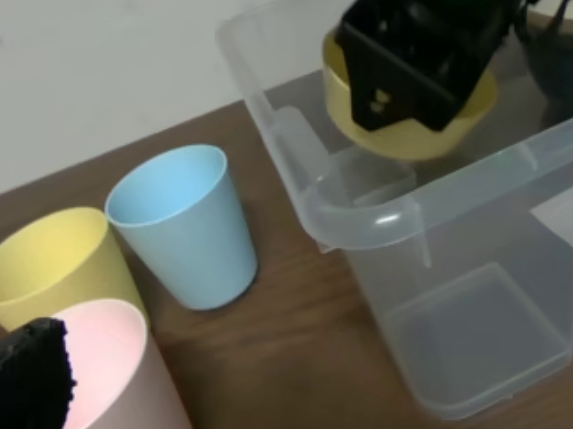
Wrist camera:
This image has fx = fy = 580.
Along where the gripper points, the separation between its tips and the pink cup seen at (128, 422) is 7.8 cm.
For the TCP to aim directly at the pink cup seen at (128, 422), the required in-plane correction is 7.7 cm to the left and 12.1 cm down.
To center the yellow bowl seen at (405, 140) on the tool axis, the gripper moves 3.9 cm to the right and 6.3 cm down.
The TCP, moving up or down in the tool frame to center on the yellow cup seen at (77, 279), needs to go 12.3 cm down.
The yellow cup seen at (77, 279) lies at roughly 29.7 cm from the camera.
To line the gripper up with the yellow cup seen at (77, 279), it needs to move 13.2 cm to the left.
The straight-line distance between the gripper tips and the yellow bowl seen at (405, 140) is 22.0 cm.
